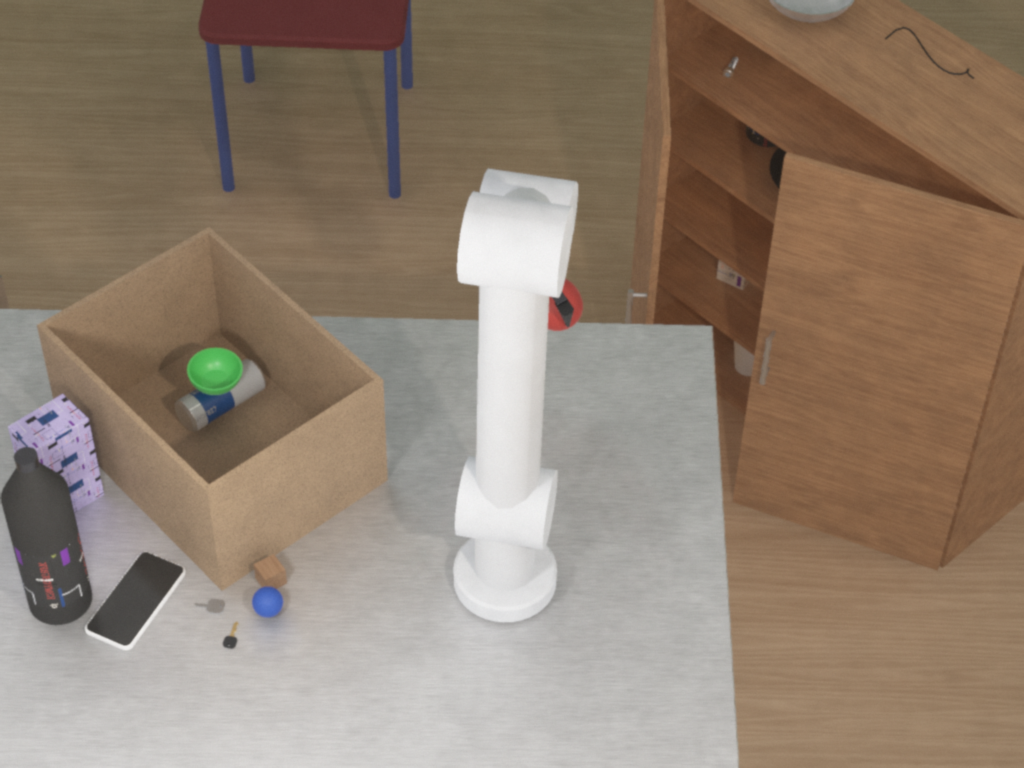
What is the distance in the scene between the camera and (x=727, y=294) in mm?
4369

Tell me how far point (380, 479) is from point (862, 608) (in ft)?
4.495

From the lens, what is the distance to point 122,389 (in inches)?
125.24

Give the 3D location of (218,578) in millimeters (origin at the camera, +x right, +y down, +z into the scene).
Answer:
(-406, 269, 2933)

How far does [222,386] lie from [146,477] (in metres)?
0.229

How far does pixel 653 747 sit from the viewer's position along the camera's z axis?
279.3 centimetres

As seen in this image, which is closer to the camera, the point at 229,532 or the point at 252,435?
the point at 229,532

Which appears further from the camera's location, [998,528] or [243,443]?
[998,528]

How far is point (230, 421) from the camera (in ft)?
10.339

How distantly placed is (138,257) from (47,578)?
1951mm

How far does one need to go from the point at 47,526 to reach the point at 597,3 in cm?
291.7

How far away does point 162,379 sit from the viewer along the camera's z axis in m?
3.205

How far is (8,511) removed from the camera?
2.739 m

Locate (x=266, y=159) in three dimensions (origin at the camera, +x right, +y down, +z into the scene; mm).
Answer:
(-568, -520, 4908)

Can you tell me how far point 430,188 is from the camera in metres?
4.852

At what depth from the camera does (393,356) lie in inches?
127.84

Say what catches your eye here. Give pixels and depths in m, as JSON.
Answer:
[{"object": "can", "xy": [214, 406], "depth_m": 3.117}, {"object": "bowl", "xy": [215, 371], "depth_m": 3.139}]

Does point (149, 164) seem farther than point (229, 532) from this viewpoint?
Yes
